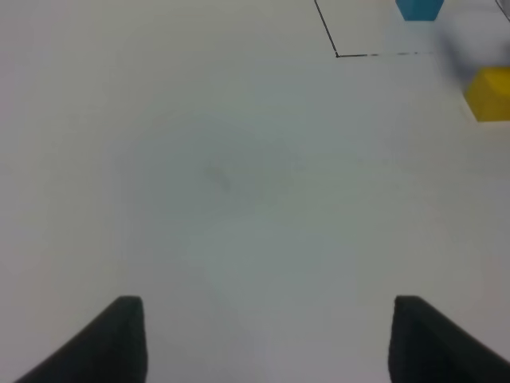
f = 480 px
Q1. Tell me how far the end effector's fingertips are from the yellow block.
A1. 42.4 centimeters

